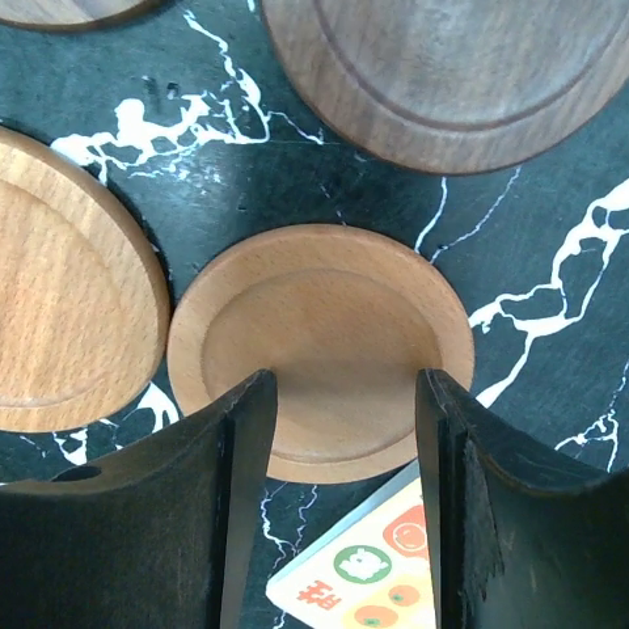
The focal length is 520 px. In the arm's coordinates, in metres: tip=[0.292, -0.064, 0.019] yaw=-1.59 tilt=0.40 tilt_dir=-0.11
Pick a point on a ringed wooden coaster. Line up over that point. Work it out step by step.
Ringed wooden coaster: at (62, 295)
Where the gripper would land: (344, 370)
Offset right in the picture ≈ -0.074 m
Offset up in the picture ≈ 0.027 m
Picture right, in the arm's axes = (cos(yaw), sin(yaw)) = (cos(-1.59), sin(-1.59)) = (-0.019, -1.000)
Picture up, in the arm's axes = (-sin(yaw), cos(yaw)) = (1.000, -0.019)
Move = offset right × picture right + offset up × picture up = -0.074 × (-0.019, -1.000) + 0.027 × (1.000, -0.019) = (0.028, 0.073) m
Goal = tip + move = (0.292, -0.064) + (0.028, 0.073) = (0.320, 0.009) m
Distance to move = √(0.028² + 0.073²) = 0.078 m
Lined up before the move (within 0.02 m)? 0.078 ≥ 0.02, so no
